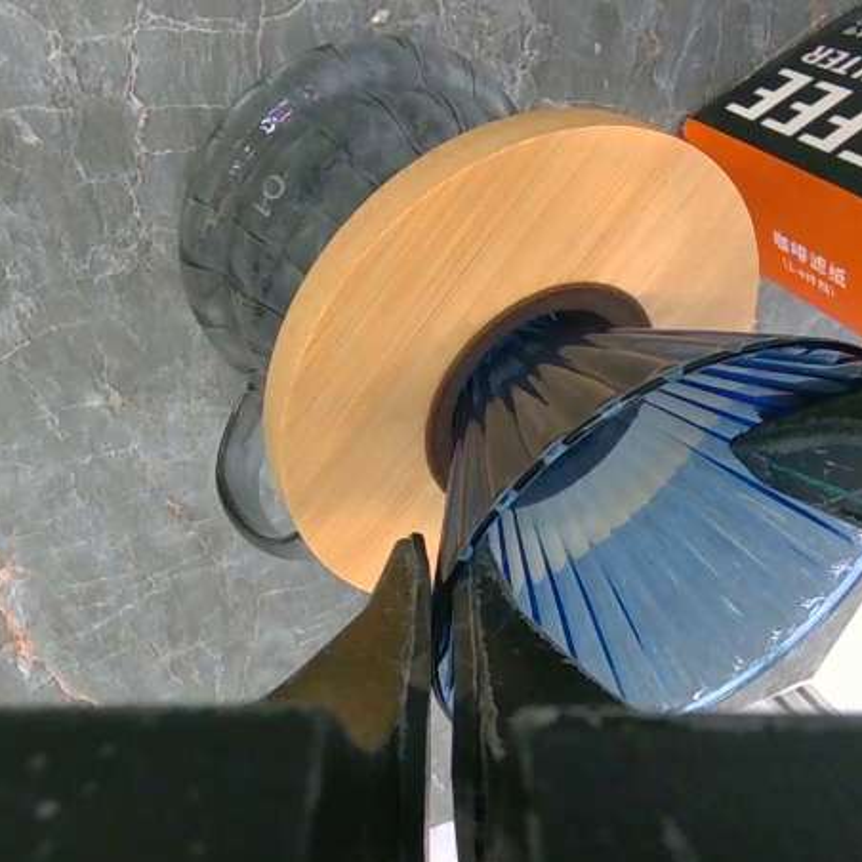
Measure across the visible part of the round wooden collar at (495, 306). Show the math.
Physical size ≈ 10.5 cm
Edges: (271, 467), (705, 156)
Size in pixels = √((705 - 271)² + (467 - 156)²) = 534 px
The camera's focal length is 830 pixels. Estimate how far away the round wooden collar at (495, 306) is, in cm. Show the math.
Distance from the camera = focal length × physical size / size in pixels = 830 × 10.5 / 534 = 16.3 cm
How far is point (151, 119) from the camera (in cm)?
21.1
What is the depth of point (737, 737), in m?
0.03
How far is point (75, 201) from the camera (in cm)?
21.4
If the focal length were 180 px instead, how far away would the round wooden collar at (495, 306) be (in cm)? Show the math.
Distance from the camera = focal length × physical size / size in pixels = 180 × 10.5 / 534 = 3.5 cm
